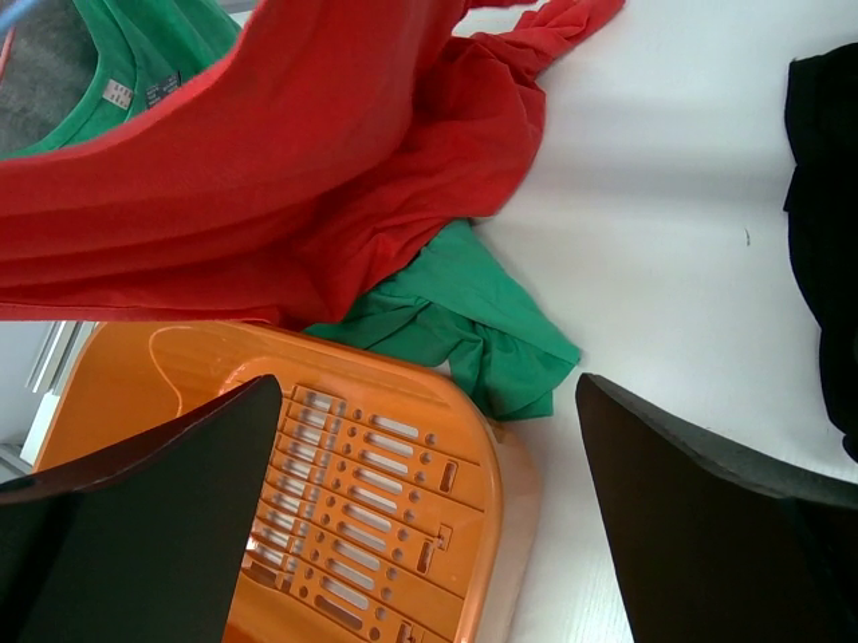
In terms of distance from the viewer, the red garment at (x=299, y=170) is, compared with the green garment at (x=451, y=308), closer.
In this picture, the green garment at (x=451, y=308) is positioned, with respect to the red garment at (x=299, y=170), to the right.
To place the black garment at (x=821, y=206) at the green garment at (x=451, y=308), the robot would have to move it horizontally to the left in the image.
